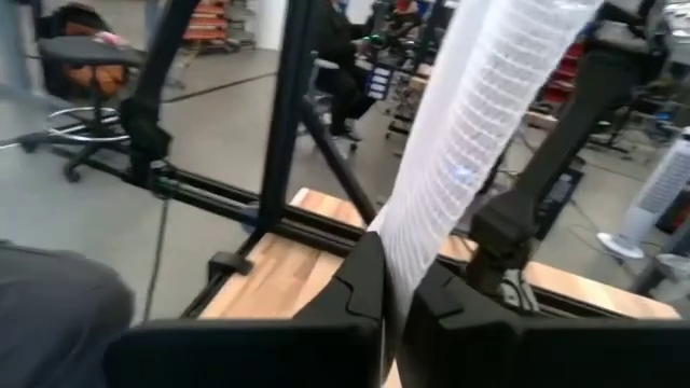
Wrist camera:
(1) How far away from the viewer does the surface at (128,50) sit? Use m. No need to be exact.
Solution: 1.74 m
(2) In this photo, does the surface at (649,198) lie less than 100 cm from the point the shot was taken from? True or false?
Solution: false
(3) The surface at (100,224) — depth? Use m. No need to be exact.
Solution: 1.45 m
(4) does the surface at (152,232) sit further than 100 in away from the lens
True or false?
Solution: false
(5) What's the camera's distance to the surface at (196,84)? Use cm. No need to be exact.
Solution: 330 cm
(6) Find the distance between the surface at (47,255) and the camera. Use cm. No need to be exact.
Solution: 50 cm
